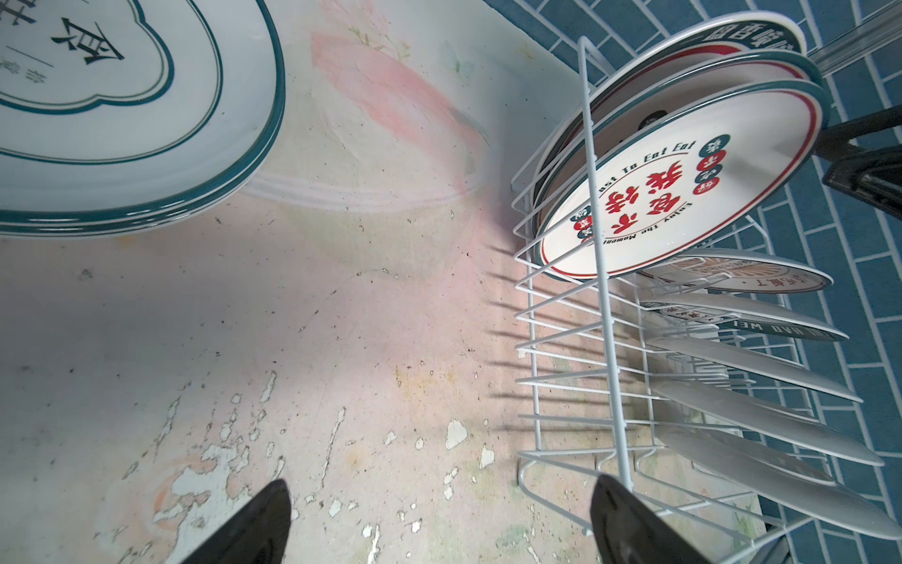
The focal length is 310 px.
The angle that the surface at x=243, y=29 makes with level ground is 29 deg.
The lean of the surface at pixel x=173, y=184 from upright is 64 deg.
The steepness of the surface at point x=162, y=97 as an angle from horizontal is 2 deg.
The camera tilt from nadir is 39 deg.
